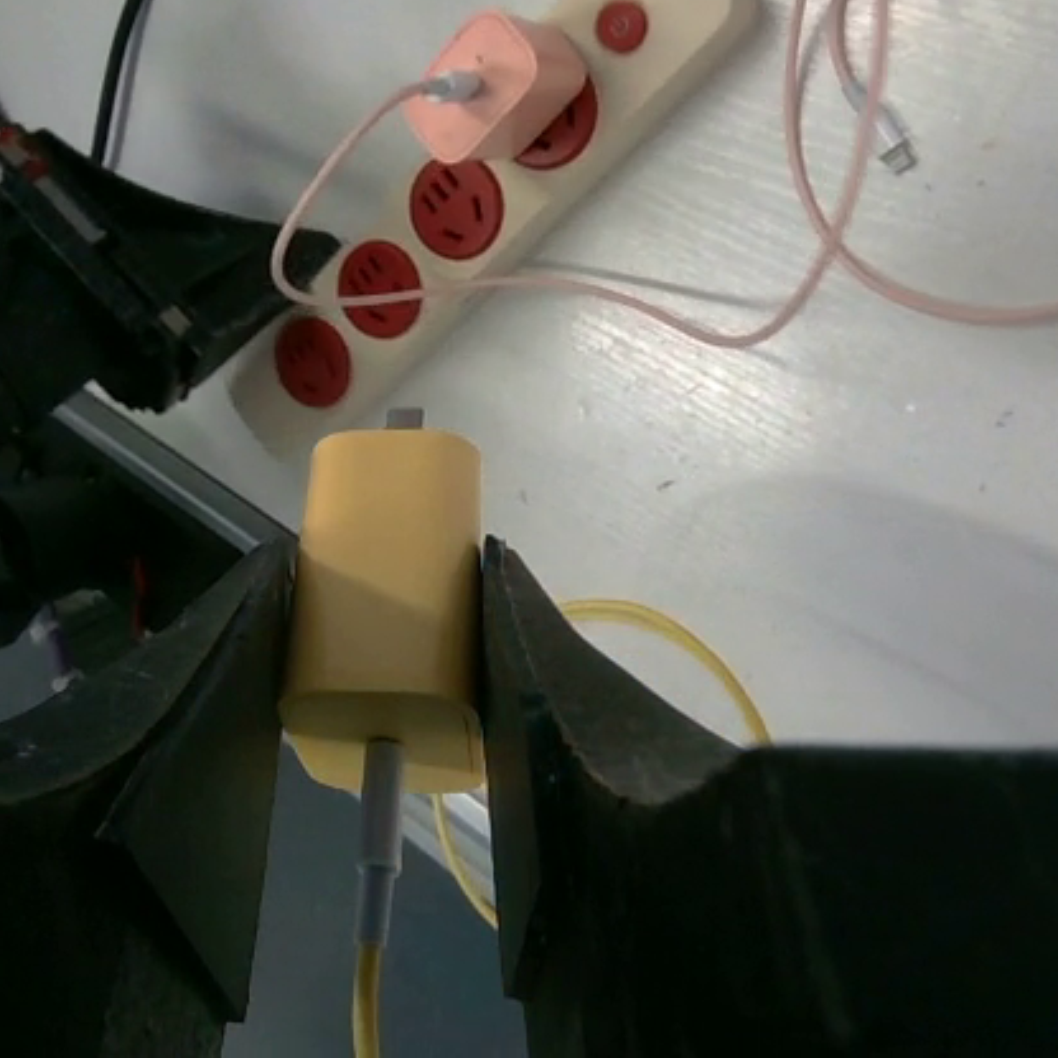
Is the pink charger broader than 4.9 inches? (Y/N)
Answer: N
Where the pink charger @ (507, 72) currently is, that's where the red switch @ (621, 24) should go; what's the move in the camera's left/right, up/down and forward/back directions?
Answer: 1.5 inches to the left, then 1.0 inches down, then 1.0 inches back
